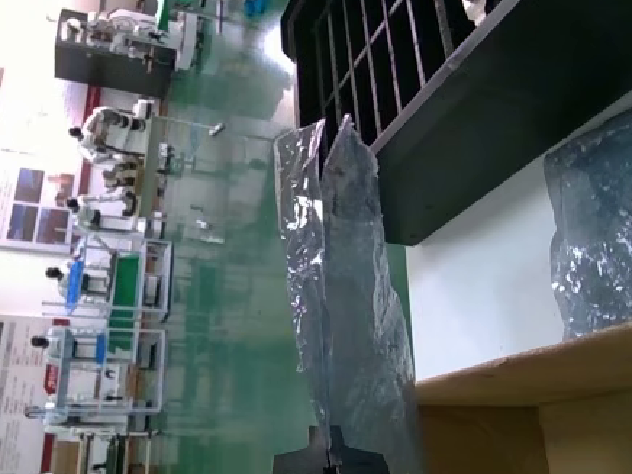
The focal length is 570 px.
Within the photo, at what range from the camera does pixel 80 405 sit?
584.0 cm

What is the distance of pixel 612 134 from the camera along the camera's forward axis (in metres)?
0.445

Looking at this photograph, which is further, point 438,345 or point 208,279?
point 208,279

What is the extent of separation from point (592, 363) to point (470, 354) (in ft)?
0.849

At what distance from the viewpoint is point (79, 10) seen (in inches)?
290.67

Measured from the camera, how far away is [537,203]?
51.1 centimetres

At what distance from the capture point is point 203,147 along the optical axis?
18.573ft

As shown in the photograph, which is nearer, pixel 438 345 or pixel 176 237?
pixel 438 345

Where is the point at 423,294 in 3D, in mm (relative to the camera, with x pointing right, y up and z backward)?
(122, -66, -649)

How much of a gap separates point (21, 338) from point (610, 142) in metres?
7.097

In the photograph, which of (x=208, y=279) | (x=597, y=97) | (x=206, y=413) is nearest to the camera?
(x=597, y=97)

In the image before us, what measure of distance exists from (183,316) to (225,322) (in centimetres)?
148.2

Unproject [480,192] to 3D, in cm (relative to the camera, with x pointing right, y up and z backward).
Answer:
(16.6, 4.5, -57.7)

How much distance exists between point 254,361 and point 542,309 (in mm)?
3192

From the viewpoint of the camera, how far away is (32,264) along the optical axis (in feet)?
21.893

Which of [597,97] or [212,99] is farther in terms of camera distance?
[212,99]

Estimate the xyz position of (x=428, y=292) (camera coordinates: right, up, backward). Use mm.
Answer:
(126, -62, -644)

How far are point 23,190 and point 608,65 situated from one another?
746.7 centimetres

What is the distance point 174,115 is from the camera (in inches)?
290.23

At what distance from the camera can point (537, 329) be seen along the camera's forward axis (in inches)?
19.33

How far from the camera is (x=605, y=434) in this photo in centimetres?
42.1

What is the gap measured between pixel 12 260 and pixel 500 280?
7.146 metres

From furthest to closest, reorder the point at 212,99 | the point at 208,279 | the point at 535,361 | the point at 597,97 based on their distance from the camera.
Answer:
the point at 212,99 > the point at 208,279 > the point at 597,97 > the point at 535,361
